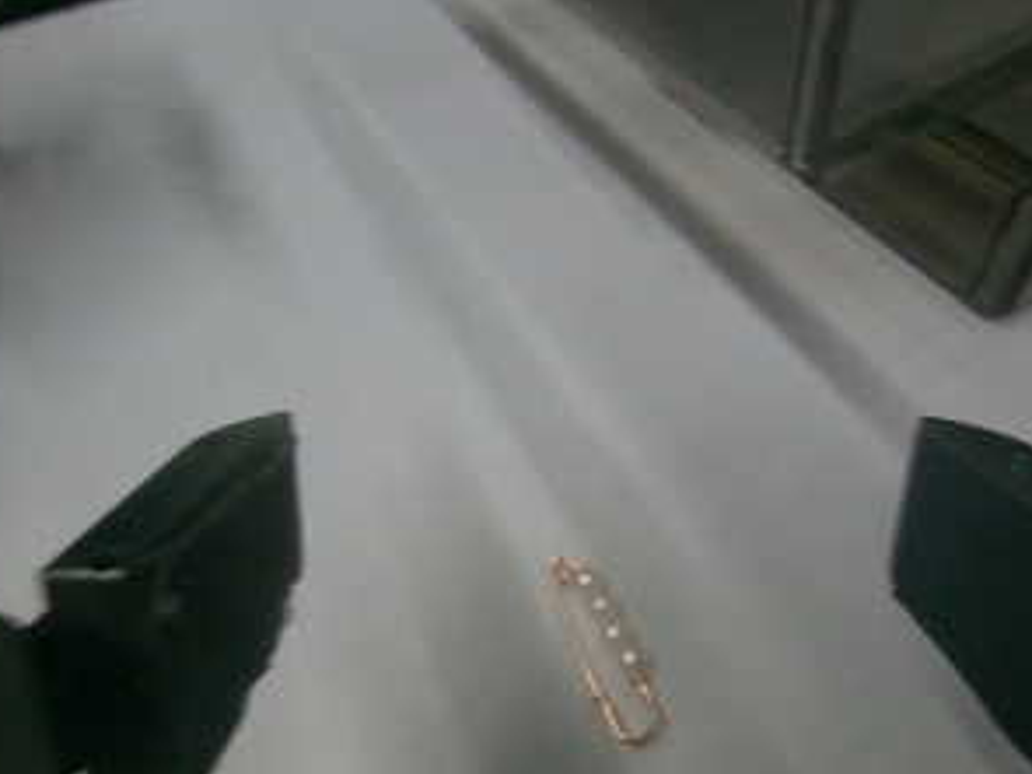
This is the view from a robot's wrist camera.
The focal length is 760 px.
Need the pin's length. 3.7 cm
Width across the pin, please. 1.1 cm
